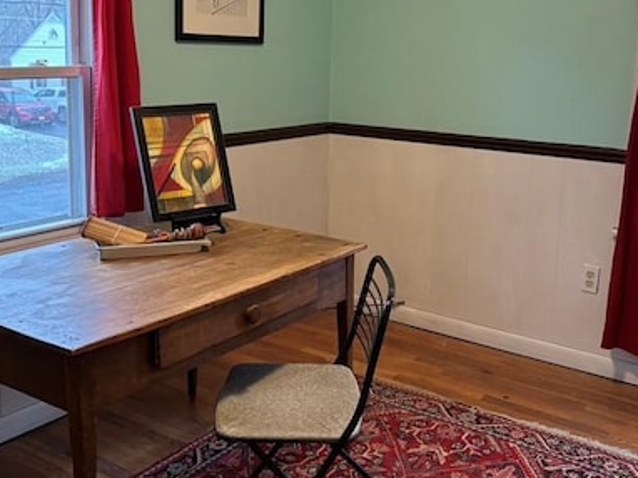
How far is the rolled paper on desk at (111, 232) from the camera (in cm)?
244.7
